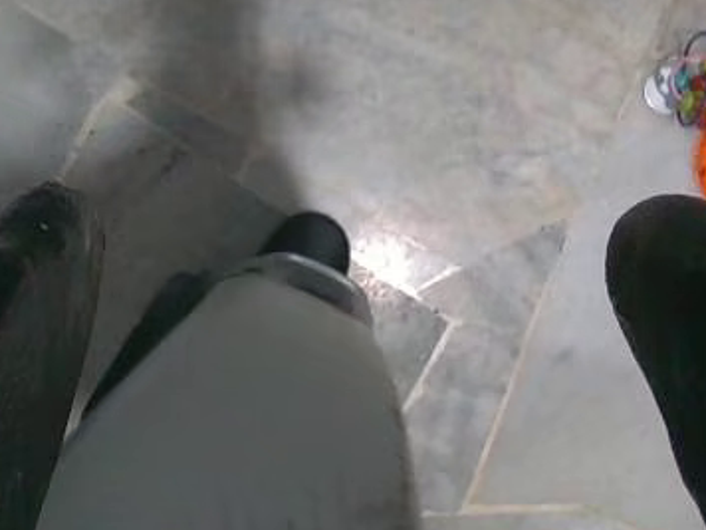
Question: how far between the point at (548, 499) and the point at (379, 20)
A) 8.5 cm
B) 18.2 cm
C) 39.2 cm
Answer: C

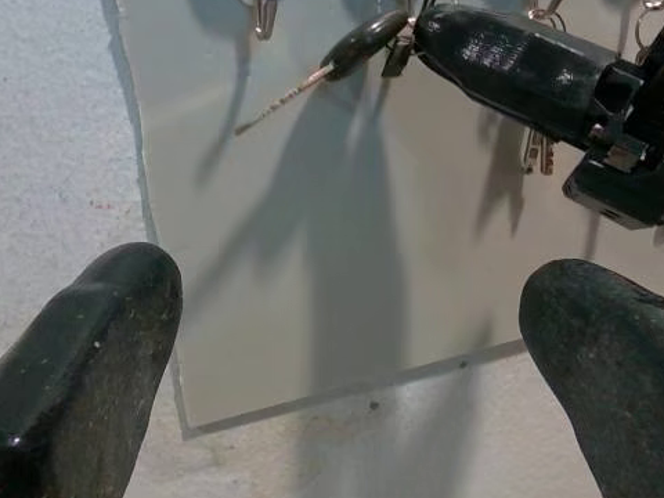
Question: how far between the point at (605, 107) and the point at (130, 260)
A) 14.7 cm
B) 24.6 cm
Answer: A

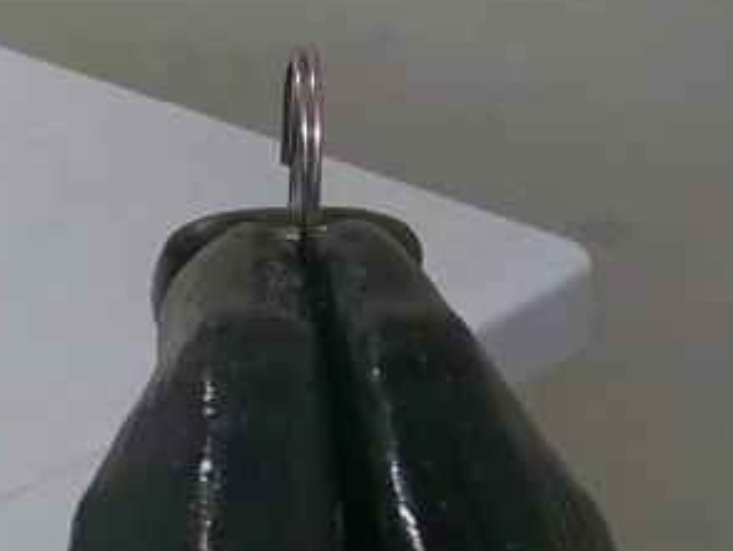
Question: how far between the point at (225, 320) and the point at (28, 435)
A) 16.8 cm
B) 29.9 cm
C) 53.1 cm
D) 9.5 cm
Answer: B

